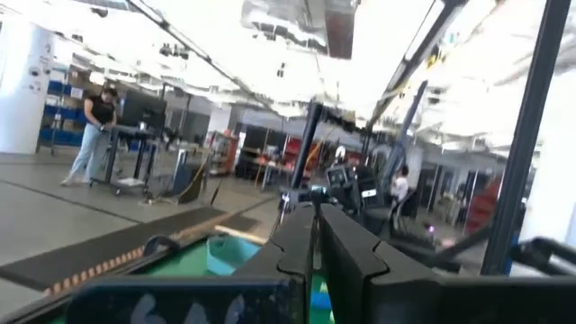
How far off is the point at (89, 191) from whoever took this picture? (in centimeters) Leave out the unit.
427.3
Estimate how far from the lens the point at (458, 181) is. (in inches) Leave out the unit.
177.7
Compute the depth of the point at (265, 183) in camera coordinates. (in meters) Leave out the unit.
5.590
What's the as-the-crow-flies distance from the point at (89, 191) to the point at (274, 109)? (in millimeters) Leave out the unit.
3275
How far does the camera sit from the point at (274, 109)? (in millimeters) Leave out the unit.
5500
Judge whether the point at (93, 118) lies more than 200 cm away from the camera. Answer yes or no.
yes
